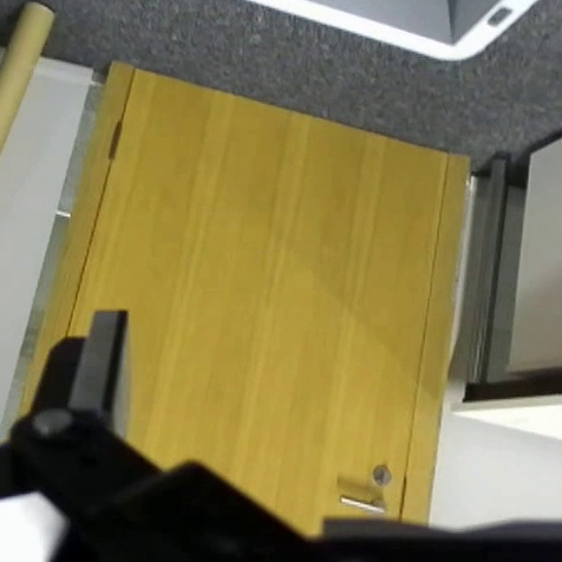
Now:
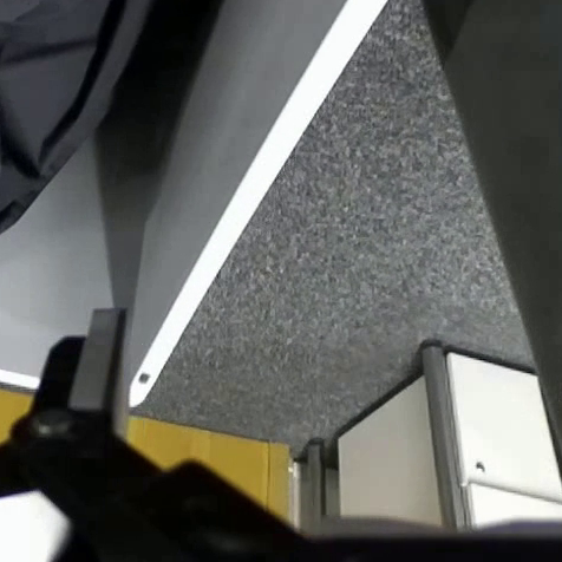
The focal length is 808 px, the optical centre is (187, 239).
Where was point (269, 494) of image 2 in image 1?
[443, 205]
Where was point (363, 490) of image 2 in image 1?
[555, 214]
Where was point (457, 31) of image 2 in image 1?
out of view
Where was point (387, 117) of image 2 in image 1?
out of view
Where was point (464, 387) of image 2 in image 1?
out of view
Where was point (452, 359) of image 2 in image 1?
out of view
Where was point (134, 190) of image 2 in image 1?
out of view
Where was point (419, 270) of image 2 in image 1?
out of view
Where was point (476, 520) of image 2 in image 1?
out of view
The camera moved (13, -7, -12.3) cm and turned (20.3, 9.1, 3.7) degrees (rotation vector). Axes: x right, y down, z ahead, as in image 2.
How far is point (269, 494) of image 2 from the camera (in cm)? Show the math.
Match in image 1: (443, 205)
Lens distortion: small
Corrected for the turn = (443, 205) rotated by (-20.3, -9.1, -3.7) degrees = (321, 483)
Disparity in x = 321 - 269 = 52 px
Pixels from centre = 321 - 187 = 134 px
Depth = (focal length × move right - pixels from centre × move ahead) / disparity = (808 × 13 - 134 × (-12.3)) / 52 = (10504 - (-1648.2)) / 52 = 12152.2 / 52 = 233.7 cm
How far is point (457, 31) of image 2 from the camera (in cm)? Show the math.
Match in image 1: out of view, so can't triangulate
Depth ≈ 38.3 cm
